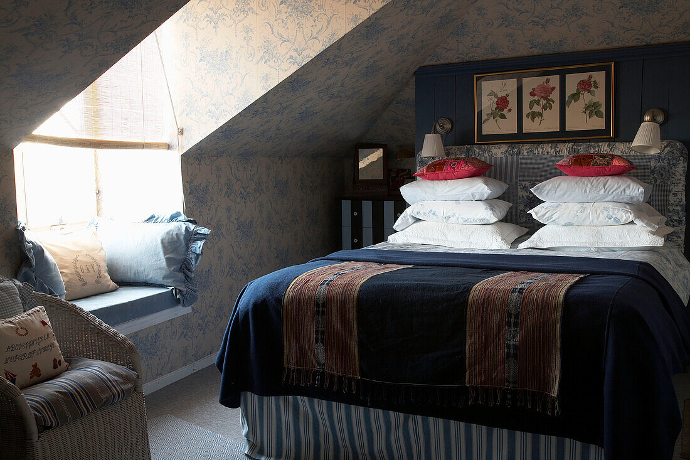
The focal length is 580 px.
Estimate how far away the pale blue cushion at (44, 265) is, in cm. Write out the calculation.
Endpoints: (18, 223), (64, 298)
Real span ≈ 38.5 cm
Span in the image = √((64 − 18)² + (298 − 223)²) = 88 px
Distance from the camera = focal length × real span / span in the image = 580 × 38.5 / 88 = 253.8 cm
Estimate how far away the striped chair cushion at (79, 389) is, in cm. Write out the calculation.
Endpoints: (32, 412), (132, 370)
Real span ≈ 36.6 cm
Span in the image = √((132 − 32)² + (412 − 370)²) = 108 px
Distance from the camera = focal length × real span / span in the image = 580 × 36.6 / 108 = 196.6 cm
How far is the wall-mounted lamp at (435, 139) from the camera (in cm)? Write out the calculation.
Endpoints: (442, 117), (433, 157)
Real span ≈ 27.3 cm
Span in the image = √((442 − 433)² + (157 − 117)²) = 41 px
Distance from the camera = focal length × real span / span in the image = 580 × 27.3 / 41 = 386.2 cm
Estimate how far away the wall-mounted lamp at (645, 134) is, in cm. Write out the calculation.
Endpoints: (650, 108), (645, 154)
Real span ≈ 25.2 cm
Span in the image = √((650 − 645)² + (154 − 108)²) = 46 px
Distance from the camera = focal length × real span / span in the image = 580 × 25.2 / 46 = 317.7 cm
